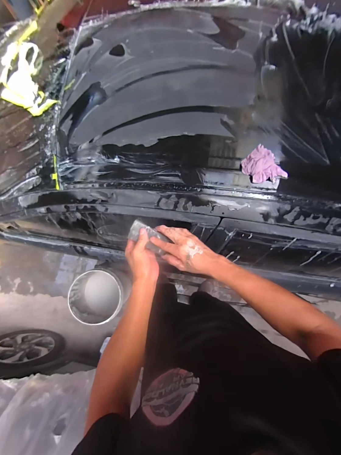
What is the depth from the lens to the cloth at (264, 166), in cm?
54.5
